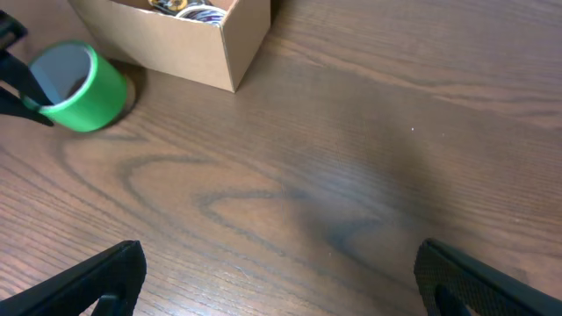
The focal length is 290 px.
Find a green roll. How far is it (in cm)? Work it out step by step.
Position in the image: (89, 91)
Opposite edges: (50, 117), (103, 58)
Size in the image = √((103 − 50)² + (117 − 58)²) = 79 px
Real size ≈ 7.9 cm
Distance = focal length × real size / size in the image = 290 × 7.9 / 79 = 29.0 cm
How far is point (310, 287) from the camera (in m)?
0.259
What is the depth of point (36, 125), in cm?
33.4
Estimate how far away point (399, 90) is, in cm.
36.3
